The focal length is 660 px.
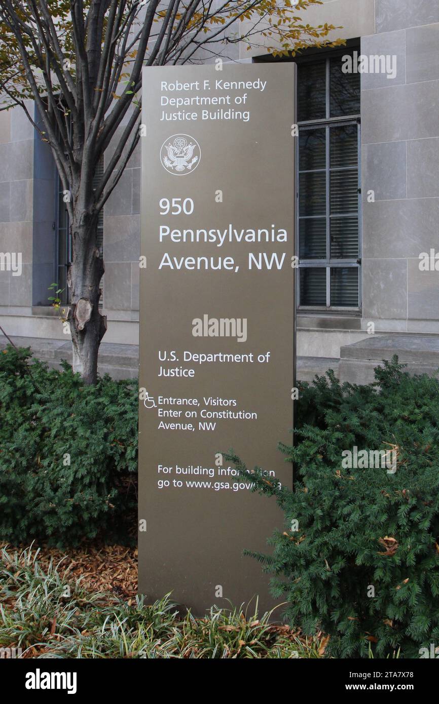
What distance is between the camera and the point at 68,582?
169 inches

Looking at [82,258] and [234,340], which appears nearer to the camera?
[234,340]

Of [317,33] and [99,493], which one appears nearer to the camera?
[99,493]

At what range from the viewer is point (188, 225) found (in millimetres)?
3898

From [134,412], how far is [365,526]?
7.53 feet

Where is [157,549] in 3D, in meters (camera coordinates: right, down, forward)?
(-0.38, 1.19, 4.00)

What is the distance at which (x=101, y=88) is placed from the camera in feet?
19.1

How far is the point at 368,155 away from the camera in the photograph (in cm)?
888

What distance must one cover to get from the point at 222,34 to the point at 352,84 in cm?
209

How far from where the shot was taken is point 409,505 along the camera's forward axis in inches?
114

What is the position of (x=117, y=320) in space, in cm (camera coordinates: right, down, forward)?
(-169, -52, 1098)

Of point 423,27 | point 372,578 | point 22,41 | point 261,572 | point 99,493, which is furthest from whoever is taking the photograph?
point 423,27

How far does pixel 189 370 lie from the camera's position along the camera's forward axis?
13.0 ft

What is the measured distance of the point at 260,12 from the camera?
26.0ft

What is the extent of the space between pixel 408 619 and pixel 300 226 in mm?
7890

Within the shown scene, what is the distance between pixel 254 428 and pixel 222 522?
59 cm

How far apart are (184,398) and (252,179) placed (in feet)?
4.40

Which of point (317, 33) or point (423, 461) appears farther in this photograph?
point (317, 33)

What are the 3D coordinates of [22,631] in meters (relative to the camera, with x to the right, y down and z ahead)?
(-1.08, 1.53, 3.62)

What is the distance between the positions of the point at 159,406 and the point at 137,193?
7.46m

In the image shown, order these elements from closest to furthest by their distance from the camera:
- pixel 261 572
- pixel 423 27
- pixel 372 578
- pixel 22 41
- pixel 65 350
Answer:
pixel 372 578 → pixel 261 572 → pixel 22 41 → pixel 423 27 → pixel 65 350

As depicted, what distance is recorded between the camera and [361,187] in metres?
9.02
